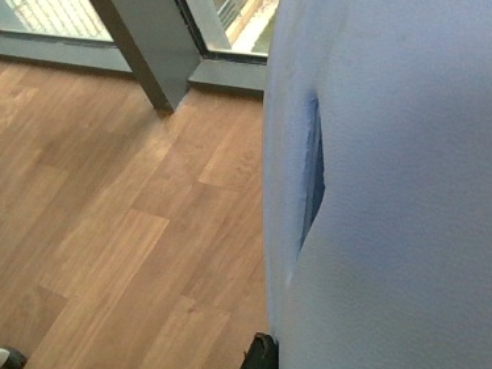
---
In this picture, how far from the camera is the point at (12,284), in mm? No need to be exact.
around 1002 millimetres

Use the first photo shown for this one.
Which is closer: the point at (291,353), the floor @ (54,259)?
the point at (291,353)

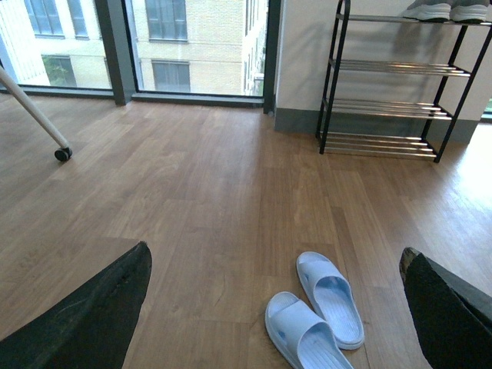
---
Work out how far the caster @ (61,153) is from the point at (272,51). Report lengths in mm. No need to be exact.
around 1096 millimetres

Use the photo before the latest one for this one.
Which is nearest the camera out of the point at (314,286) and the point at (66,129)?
the point at (314,286)

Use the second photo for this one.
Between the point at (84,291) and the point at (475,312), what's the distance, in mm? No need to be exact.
around 93 millimetres

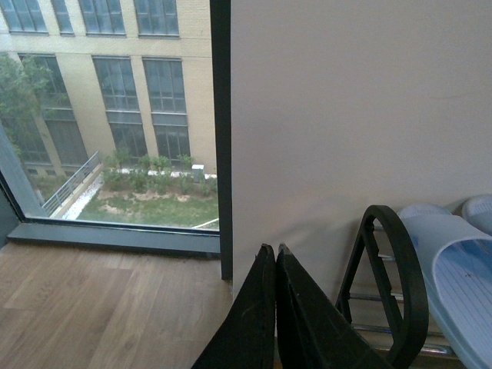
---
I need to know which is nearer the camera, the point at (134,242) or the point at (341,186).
the point at (341,186)

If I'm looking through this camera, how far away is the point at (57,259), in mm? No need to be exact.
around 1026 millimetres

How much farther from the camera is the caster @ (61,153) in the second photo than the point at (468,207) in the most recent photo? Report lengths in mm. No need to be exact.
766 millimetres

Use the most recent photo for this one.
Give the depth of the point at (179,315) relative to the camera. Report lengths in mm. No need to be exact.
around 854 millimetres

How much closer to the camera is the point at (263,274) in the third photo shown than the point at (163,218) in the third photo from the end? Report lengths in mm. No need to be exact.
913 millimetres

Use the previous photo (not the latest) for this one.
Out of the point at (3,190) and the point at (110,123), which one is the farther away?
the point at (110,123)

